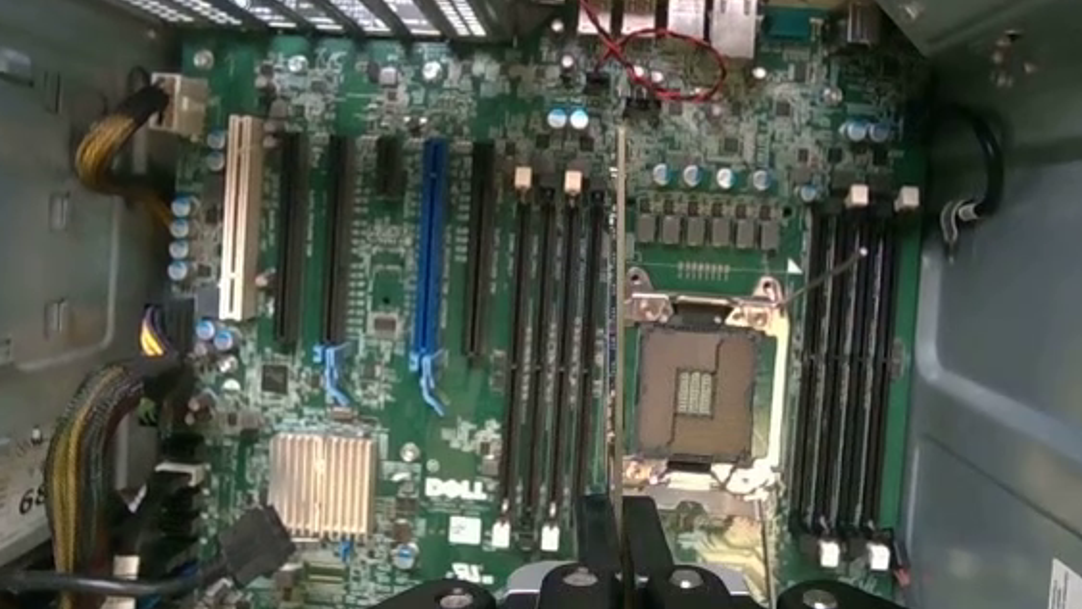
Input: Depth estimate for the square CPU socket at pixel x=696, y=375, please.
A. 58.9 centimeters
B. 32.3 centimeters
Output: B.
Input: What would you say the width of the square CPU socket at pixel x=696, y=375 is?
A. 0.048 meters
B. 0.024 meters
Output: A.
